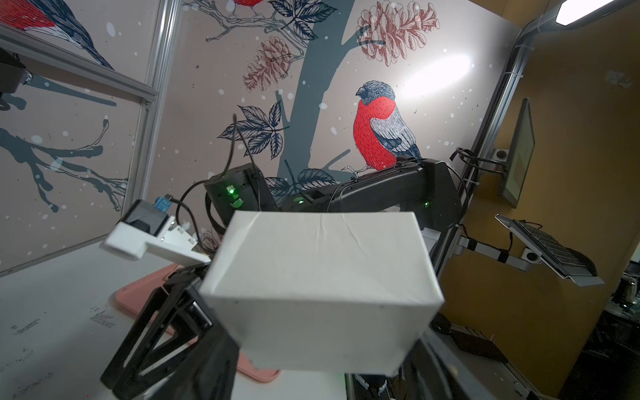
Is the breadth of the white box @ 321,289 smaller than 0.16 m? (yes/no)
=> yes
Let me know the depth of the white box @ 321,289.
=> roughly 66 mm
